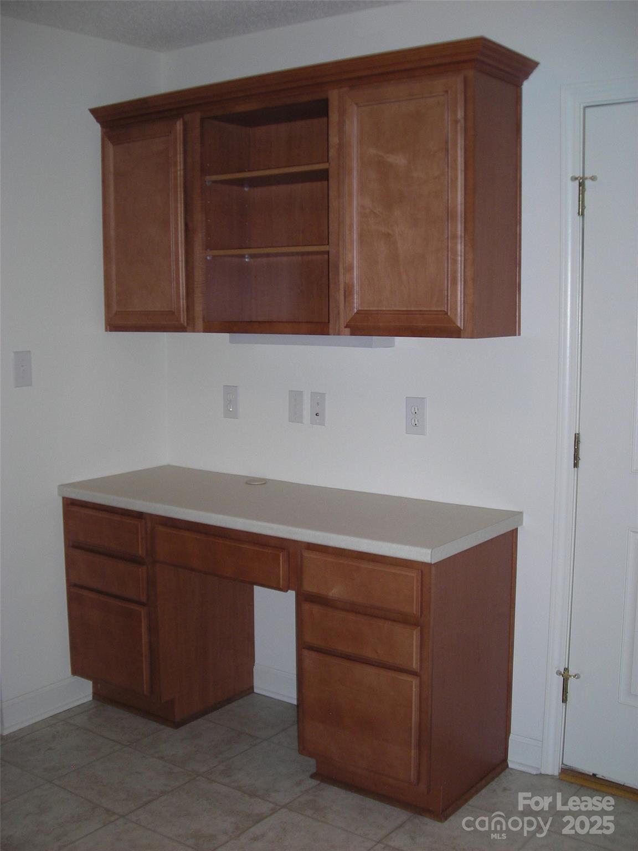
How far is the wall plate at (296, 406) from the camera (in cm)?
338.8
